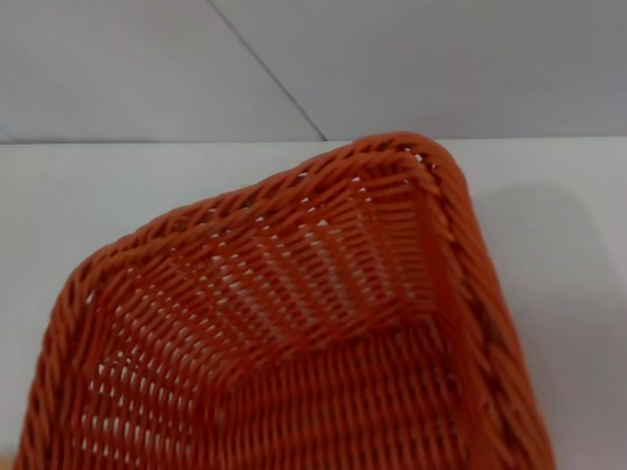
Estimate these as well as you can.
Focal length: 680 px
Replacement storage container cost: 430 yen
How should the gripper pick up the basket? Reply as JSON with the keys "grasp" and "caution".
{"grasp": "close the jaws over the thick braided rim", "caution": "grip gently and keep it level while lifting so the weave is not bent"}

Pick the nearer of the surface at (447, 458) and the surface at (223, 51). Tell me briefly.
The surface at (447, 458) is closer to the camera.

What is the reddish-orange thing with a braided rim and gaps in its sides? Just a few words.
A woven basket

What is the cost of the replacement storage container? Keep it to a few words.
430 yen

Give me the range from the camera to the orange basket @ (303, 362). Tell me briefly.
Roughly 32.6 centimeters from the viewpoint.

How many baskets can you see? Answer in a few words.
One basket

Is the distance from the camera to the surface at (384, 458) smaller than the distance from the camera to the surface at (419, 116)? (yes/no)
Yes.

